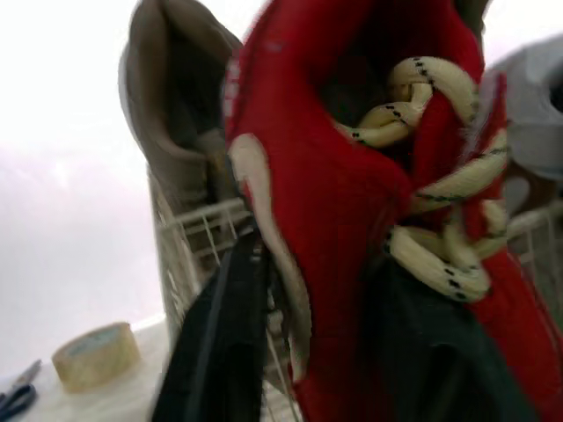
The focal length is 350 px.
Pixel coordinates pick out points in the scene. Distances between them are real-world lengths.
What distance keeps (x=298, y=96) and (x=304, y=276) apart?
3.8 cm

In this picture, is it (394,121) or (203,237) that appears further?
(203,237)

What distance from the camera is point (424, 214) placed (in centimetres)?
7.2

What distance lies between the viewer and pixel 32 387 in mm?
482

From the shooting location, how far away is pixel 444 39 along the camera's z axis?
0.258 ft

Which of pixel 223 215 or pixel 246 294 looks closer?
pixel 246 294

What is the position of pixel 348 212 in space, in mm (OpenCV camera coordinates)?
(13, 0, 67)

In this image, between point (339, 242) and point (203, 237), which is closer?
point (339, 242)

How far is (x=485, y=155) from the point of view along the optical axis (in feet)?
0.216

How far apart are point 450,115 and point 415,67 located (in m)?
0.013

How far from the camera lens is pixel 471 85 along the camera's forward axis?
0.224 ft

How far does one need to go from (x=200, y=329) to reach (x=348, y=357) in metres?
0.036

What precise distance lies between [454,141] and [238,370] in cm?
6.1

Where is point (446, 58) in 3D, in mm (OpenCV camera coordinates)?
(37, -35, 78)

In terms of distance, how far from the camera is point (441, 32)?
79 mm

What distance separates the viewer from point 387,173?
66 mm

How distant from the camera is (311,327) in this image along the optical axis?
7.6 cm

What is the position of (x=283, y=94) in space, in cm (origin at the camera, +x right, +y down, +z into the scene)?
(0.0, -2.4, 7.2)

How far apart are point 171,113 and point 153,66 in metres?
0.027

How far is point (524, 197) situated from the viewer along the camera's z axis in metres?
0.168
